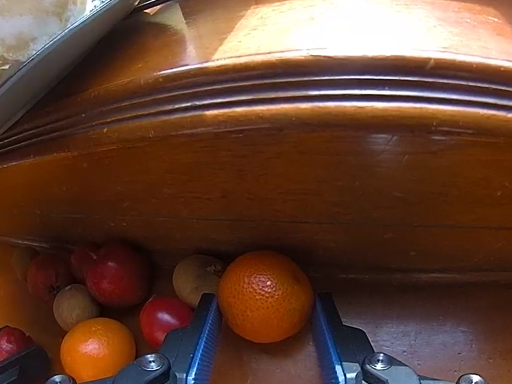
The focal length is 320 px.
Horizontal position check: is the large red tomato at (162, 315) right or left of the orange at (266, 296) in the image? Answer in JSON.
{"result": "left"}
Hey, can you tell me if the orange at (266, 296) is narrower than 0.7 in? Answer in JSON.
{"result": false}
